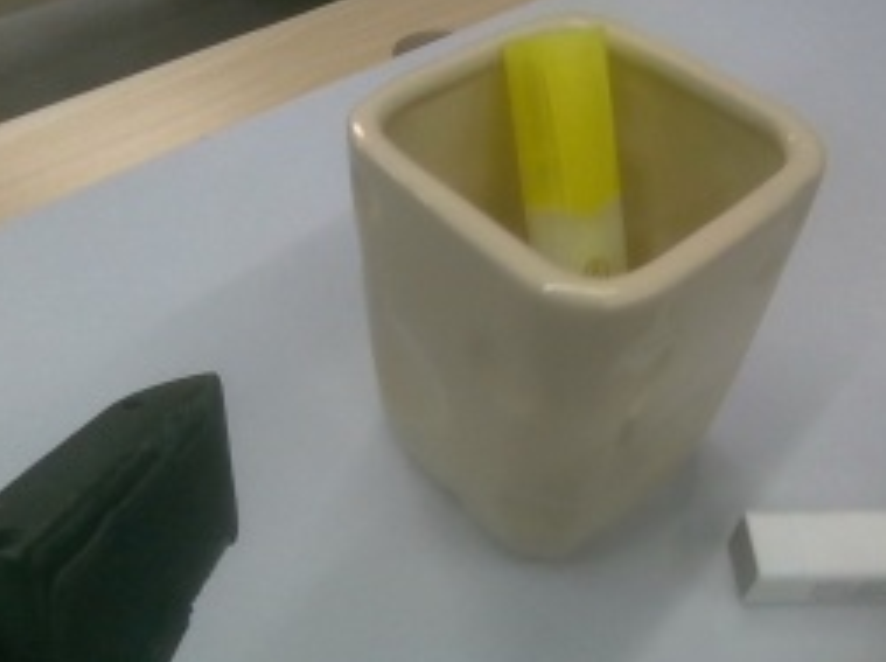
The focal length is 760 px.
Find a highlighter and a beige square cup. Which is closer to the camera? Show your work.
Highlighter: pixel (558, 85), depth ≈ 17.1 cm
Beige square cup: pixel (551, 369), depth ≈ 14.0 cm
Compare the depths: 14.0 < 17.1
Closer to the camera: beige square cup
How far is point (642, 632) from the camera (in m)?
0.201
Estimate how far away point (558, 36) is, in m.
0.174
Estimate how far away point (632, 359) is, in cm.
14.0
